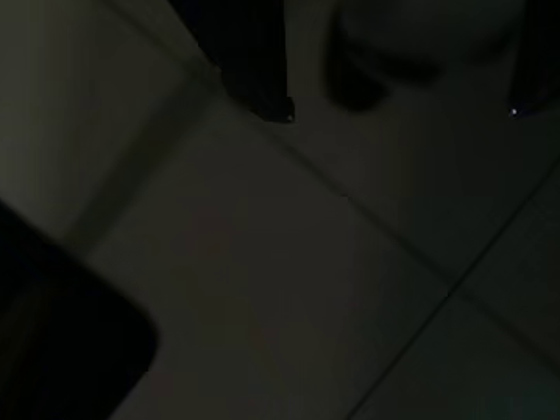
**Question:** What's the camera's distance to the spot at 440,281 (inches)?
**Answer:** 26.2

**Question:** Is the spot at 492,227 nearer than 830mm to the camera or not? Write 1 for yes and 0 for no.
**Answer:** 1

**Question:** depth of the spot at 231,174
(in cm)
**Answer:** 67.4

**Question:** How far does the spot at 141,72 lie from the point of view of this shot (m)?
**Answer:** 0.673

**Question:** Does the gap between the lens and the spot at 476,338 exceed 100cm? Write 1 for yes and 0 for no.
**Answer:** 0

